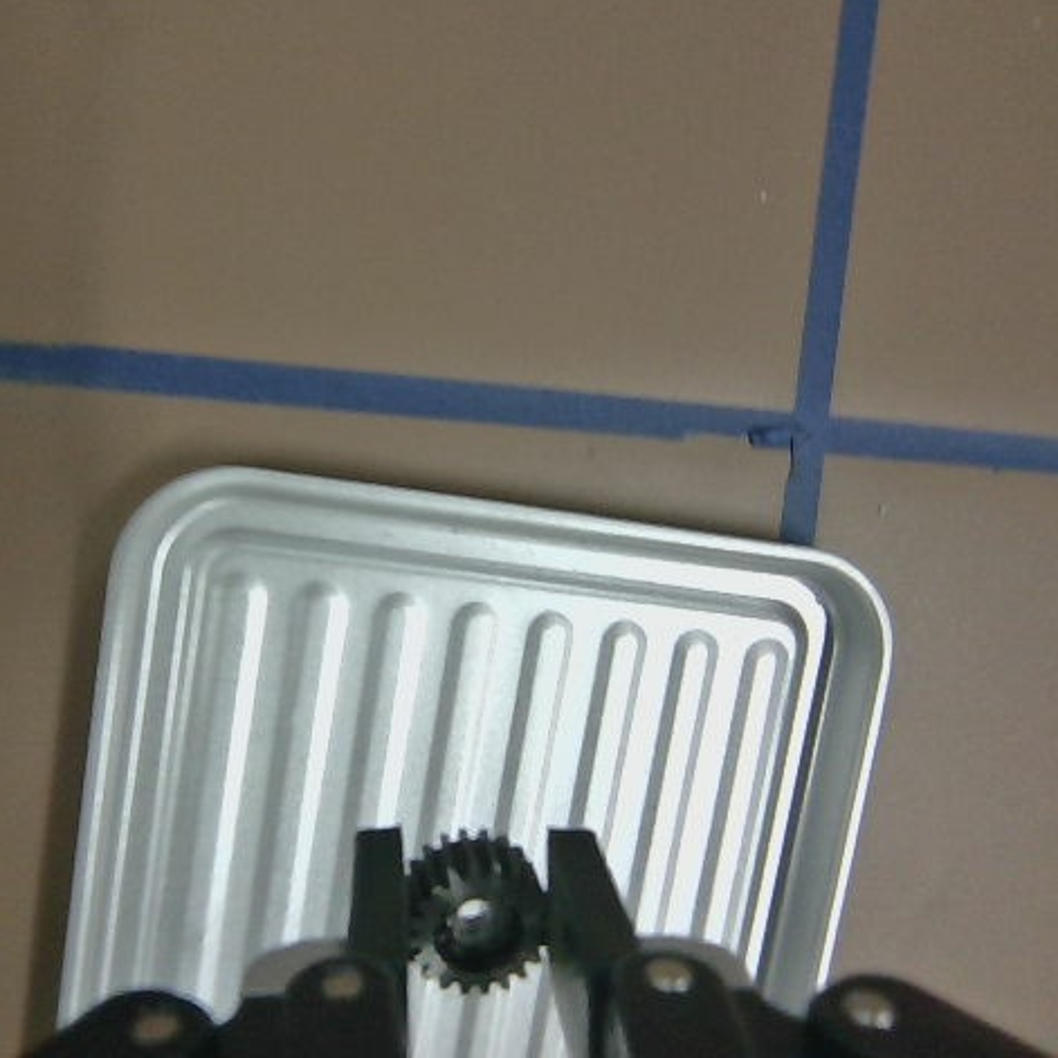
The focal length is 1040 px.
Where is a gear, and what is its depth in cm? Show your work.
Pixel: (475, 895)
Edges: (477, 834), (477, 989)
Size in the image = 989 − 834 = 155 px
Actual size ≈ 2.2 cm
Depth = focal length × actual size ÷ size in the image = 1040 × 2.2 ÷ 155 = 14.8 cm
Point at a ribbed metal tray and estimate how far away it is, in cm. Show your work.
Pixel: (340, 654)
Edges: (92, 738), (853, 825)
Size in the image = √((853 − 92)² + (825 − 738)²) = 766 px
Actual size ≈ 20.0 cm
Depth = focal length × actual size ÷ size in the image = 1040 × 20.0 ÷ 766 = 27.2 cm
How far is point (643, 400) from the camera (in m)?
0.263
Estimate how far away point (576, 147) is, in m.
0.250
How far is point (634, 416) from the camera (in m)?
0.264
